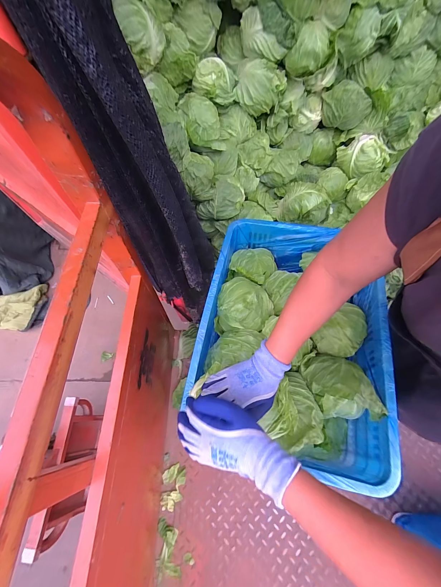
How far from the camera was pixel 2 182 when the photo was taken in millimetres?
1132

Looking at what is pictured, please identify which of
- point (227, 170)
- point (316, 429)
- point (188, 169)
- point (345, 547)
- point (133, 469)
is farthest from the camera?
point (133, 469)

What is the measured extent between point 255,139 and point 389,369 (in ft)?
2.900

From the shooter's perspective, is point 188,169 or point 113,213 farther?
point 188,169

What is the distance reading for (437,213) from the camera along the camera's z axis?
202 mm

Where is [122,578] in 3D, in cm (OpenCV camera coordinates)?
(-33.7, 98.4, 84.1)

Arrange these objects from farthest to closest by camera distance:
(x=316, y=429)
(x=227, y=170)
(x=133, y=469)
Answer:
1. (x=133, y=469)
2. (x=227, y=170)
3. (x=316, y=429)

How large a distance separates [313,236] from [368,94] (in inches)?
25.30

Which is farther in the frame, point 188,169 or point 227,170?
point 227,170

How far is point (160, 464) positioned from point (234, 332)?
783 mm

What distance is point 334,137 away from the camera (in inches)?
41.56

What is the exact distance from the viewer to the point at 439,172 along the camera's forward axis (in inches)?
7.66

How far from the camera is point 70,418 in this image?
1646 millimetres

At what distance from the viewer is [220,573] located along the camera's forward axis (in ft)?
2.868

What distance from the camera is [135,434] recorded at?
1036mm

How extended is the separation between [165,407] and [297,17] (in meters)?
1.479

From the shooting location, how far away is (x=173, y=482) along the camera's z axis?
99.7 centimetres

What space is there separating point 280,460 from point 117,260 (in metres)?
0.577

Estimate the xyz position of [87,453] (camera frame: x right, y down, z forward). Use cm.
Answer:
(-96.8, 116.9, 178.3)

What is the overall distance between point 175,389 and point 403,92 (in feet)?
5.126

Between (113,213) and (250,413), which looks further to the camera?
(113,213)

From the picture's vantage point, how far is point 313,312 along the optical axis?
0.408 metres

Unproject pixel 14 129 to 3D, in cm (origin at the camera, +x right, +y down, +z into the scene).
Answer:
(-36.5, -29.1, 43.2)
